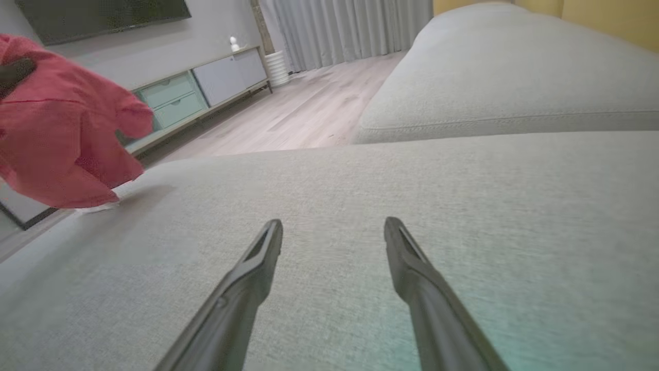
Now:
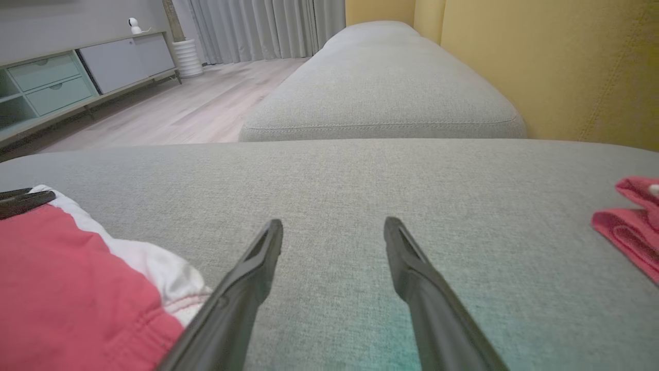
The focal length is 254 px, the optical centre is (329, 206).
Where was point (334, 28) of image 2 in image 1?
[419, 19]
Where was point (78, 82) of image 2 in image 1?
[192, 98]
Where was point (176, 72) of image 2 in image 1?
[267, 82]
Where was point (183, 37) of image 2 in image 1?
[273, 49]
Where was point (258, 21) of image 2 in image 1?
[339, 24]
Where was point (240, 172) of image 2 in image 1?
[407, 177]
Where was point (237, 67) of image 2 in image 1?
[320, 72]
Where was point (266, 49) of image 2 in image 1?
[347, 51]
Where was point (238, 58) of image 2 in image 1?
[320, 64]
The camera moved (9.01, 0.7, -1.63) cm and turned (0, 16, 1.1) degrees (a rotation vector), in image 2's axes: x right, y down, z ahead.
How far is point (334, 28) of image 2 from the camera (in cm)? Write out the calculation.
Same point in image 1: (419, 19)
Lens distortion: small
With the camera's turn undone = (419, 19) rotated by (0, -16, -1.1) degrees = (341, 28)
Shift in x = 341 - 334 = 7 px, too small to triangulate
Depth by eye ≈ 299.2 cm
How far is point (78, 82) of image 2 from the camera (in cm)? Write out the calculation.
Same point in image 1: (192, 98)
Lens distortion: too large to triangulate
Depth by eye ≈ 166.4 cm
